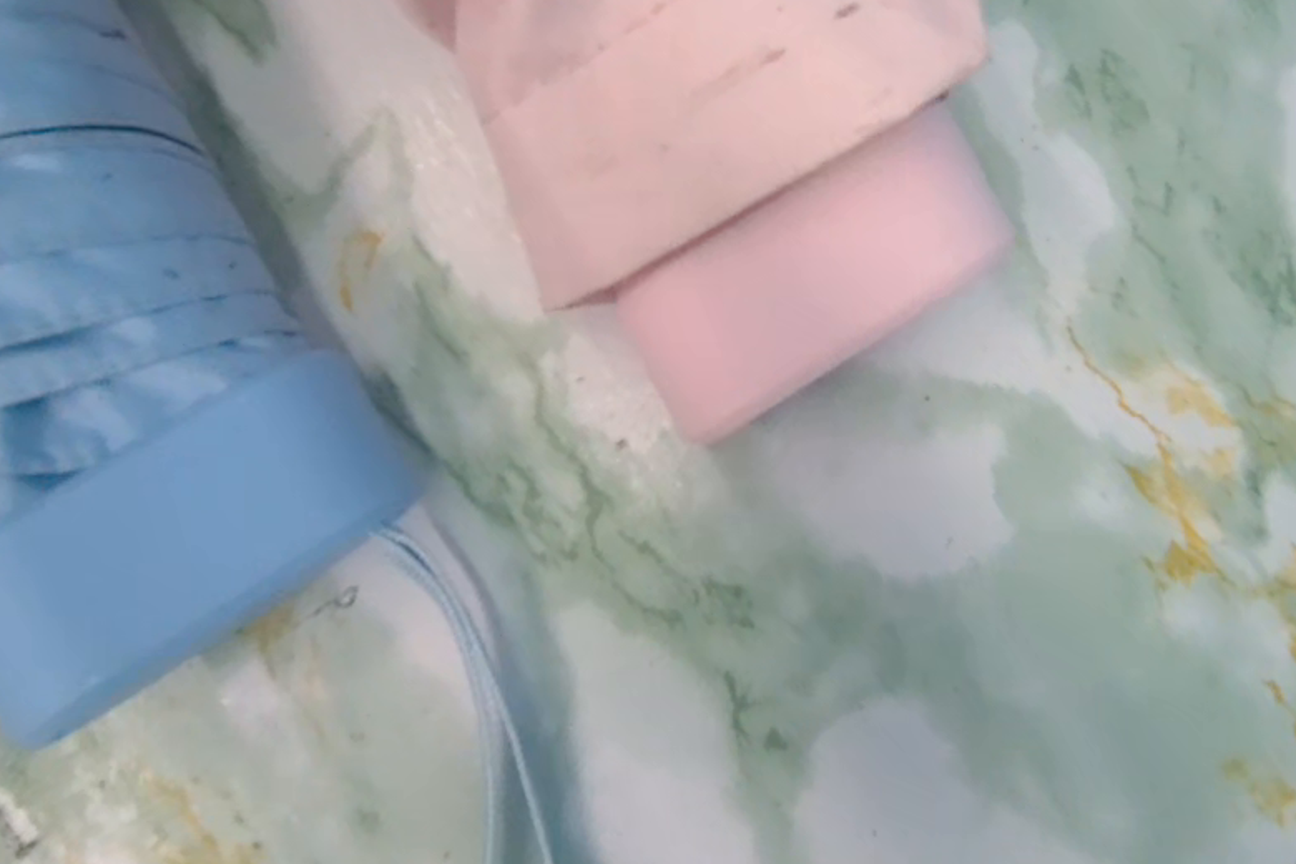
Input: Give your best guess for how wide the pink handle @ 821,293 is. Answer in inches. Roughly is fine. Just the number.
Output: 1
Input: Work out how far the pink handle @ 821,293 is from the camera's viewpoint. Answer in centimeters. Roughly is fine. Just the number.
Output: 15
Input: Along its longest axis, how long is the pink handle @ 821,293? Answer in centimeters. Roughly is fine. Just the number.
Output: 5
